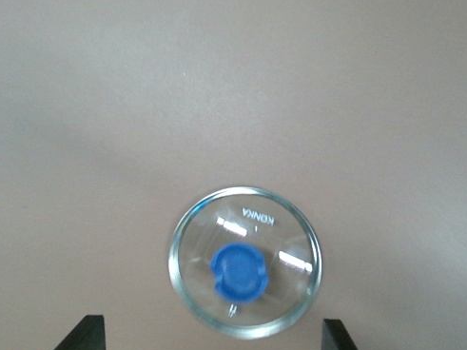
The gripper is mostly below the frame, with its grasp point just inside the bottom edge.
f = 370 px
Q: What is the lateral distance, with direction, from the gripper tips to the lid? Round it.
A: Looks like 2 cm right.
Q: would 9.7 cm of forward travel leave the gripper short of the lid
A: Yes
